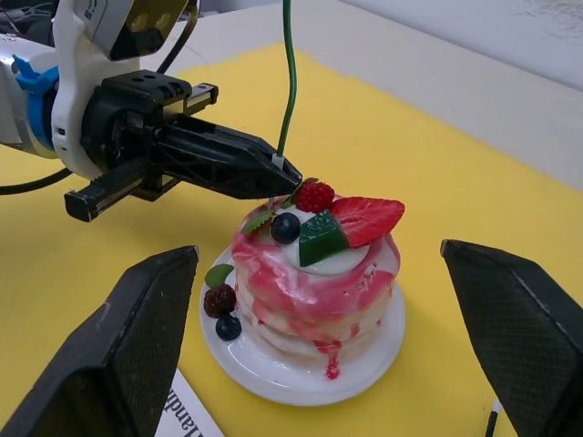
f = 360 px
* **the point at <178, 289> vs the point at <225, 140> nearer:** the point at <178, 289>
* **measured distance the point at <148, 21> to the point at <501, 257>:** 164 mm
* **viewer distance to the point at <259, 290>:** 162 mm
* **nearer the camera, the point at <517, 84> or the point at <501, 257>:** the point at <501, 257>
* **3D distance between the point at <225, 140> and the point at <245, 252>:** 54 mm
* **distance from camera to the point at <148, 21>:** 154 mm
